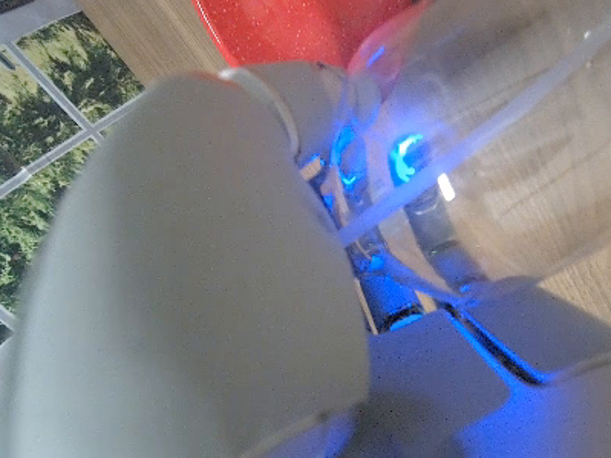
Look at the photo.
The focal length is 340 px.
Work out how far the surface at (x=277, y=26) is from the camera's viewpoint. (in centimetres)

24.7 cm.

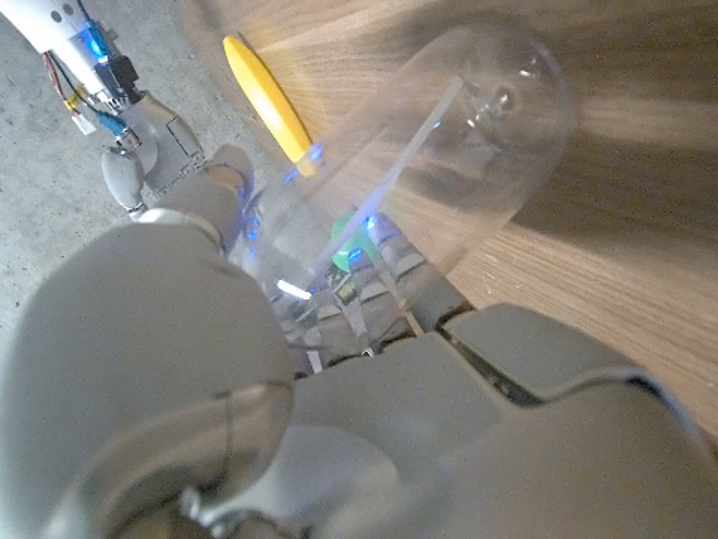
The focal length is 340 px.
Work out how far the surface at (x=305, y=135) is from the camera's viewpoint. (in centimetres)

39.7 cm.

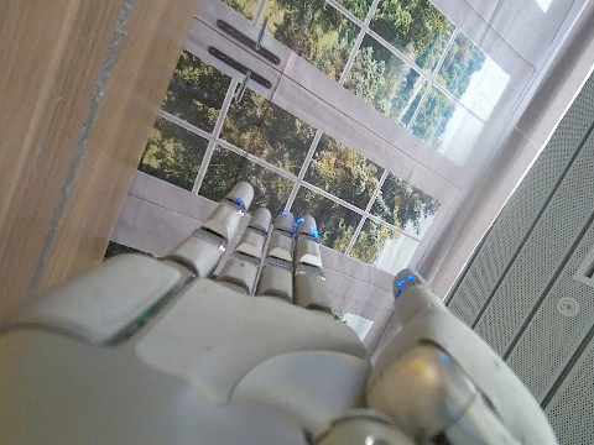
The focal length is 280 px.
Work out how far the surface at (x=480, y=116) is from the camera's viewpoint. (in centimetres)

68.5 cm.

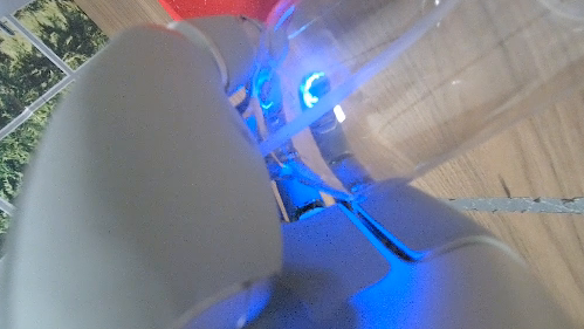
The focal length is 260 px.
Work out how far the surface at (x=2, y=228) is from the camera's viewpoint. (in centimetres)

32.3 cm.

